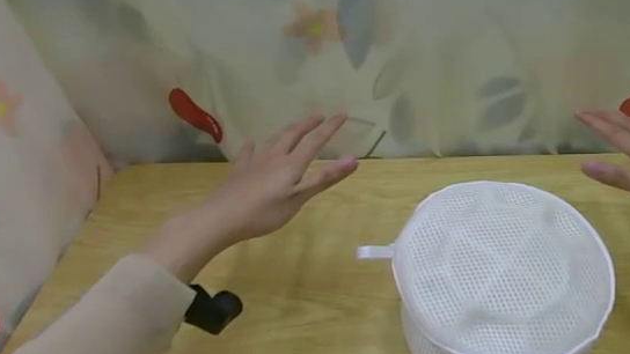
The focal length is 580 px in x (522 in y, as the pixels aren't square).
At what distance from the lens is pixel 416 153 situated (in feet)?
2.525

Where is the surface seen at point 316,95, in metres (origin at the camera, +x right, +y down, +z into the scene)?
(0.002, -0.112, 0.714)

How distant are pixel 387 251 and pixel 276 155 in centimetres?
13.9

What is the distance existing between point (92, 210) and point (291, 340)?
347 millimetres

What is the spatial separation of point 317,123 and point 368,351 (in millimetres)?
250

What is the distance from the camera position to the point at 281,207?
495 millimetres

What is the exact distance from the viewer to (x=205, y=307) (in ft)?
1.563

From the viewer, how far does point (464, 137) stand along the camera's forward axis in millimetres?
738

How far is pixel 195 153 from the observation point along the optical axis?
0.864 meters

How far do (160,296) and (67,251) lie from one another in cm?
37.8

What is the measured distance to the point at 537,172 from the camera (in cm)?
70.0

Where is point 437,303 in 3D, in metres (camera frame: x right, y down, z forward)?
(0.095, 0.107, 0.451)

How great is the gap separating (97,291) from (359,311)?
0.280 metres

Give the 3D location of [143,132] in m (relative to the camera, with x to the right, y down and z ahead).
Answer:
(-0.229, -0.069, 0.830)

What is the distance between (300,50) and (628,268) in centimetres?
45.0

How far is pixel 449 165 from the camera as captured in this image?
29.42 inches

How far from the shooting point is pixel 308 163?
0.530 m

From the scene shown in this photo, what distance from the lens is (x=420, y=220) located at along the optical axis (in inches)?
19.48
